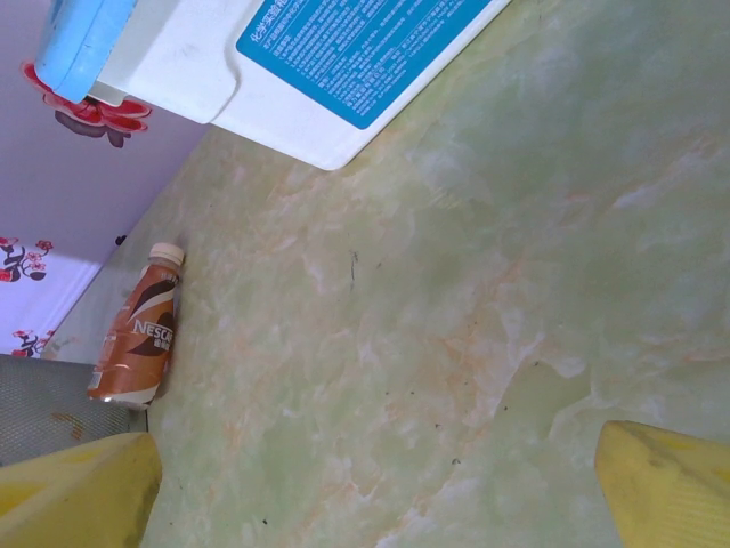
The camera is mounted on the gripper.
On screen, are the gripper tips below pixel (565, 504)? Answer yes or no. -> No
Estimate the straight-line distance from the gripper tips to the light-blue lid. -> 0.203m
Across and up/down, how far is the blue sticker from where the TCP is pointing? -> Left by 0.012m, up by 0.080m
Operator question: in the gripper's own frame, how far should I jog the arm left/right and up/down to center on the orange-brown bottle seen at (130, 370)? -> Left by 0.217m, down by 0.174m
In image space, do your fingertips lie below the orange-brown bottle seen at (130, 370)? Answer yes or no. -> Yes
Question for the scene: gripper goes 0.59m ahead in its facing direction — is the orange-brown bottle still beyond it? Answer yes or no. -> No
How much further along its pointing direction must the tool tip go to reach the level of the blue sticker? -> 0.205m
